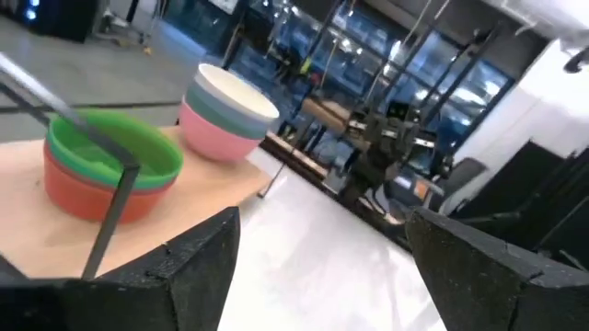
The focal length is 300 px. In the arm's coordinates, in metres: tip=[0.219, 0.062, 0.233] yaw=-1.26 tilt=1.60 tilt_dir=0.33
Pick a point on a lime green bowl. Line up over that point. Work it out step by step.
Lime green bowl: pixel (154, 150)
Where the gripper would land: below the image
Offset right in the image ≈ -0.131 m
Offset up in the image ≈ 0.227 m
Image right, in the arm's axes = (cos(yaw), sin(yaw)) = (cos(-1.26), sin(-1.26)) = (0.306, -0.952)
Image up, in the arm's axes = (-sin(yaw), cos(yaw)) = (0.952, 0.306)
Move = offset right × image right + offset up × image up = -0.131 × (0.306, -0.952) + 0.227 × (0.952, 0.306) = (0.176, 0.194) m
Goal = tip + move = (0.219, 0.062) + (0.176, 0.194) = (0.395, 0.256) m
Length of the move = √(0.176² + 0.194²) = 0.262 m
Lined up before the move (within 0.02 m)? 0.262 ≥ 0.02, so no
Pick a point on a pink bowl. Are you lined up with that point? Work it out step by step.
Pink bowl: pixel (222, 146)
Where the gripper would land: below the image
Offset right in the image ≈ -0.079 m
Offset up in the image ≈ 0.356 m
Image right, in the arm's axes = (cos(yaw), sin(yaw)) = (cos(-1.26), sin(-1.26)) = (0.306, -0.952)
Image up, in the arm's axes = (-sin(yaw), cos(yaw)) = (0.952, 0.306)
Move = offset right × image right + offset up × image up = -0.079 × (0.306, -0.952) + 0.356 × (0.952, 0.306) = (0.315, 0.184) m
Goal = tip + move = (0.219, 0.062) + (0.315, 0.184) = (0.534, 0.246) m
Length of the move = √(0.315² + 0.184²) = 0.365 m
Lined up (within 0.02 m)? 0.365 ≥ 0.02, so no
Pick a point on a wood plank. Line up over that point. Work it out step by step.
Wood plank: pixel (46, 238)
Where the gripper would land: below the image
Offset right in the image ≈ -0.142 m
Offset up in the image ≈ 0.110 m
Image right, in the arm's axes = (cos(yaw), sin(yaw)) = (cos(-1.26), sin(-1.26)) = (0.306, -0.952)
Image up, in the arm's axes = (-sin(yaw), cos(yaw)) = (0.952, 0.306)
Move = offset right × image right + offset up × image up = -0.142 × (0.306, -0.952) + 0.110 × (0.952, 0.306) = (0.061, 0.169) m
Goal = tip + move = (0.219, 0.062) + (0.061, 0.169) = (0.280, 0.231) m
Length of the move = √(0.061² + 0.169²) = 0.180 m
Lined up before the move (within 0.02 m)? 0.180 ≥ 0.02, so no
